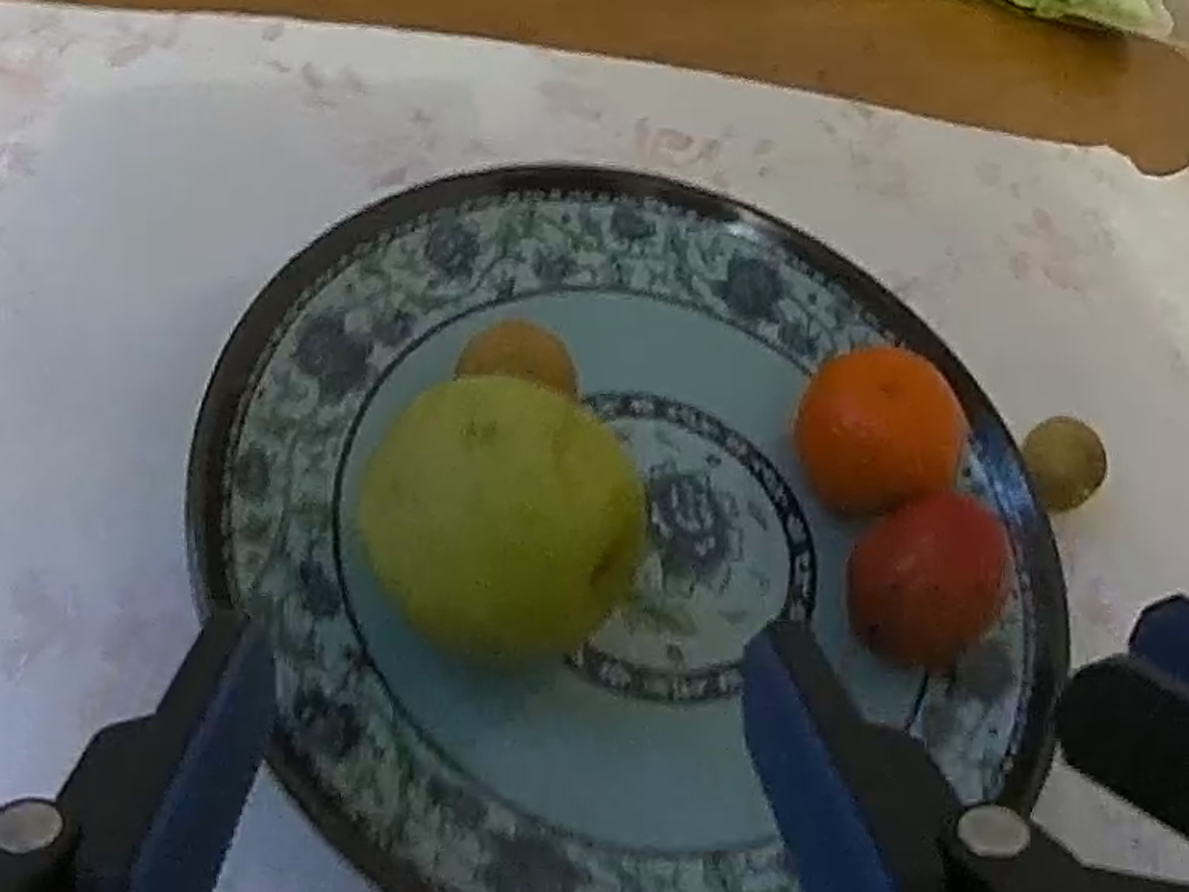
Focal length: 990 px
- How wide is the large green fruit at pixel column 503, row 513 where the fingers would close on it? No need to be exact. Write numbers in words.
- four centimetres
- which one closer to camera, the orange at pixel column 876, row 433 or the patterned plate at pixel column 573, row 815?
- the patterned plate
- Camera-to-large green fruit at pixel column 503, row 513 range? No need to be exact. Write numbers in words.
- fourteen centimetres
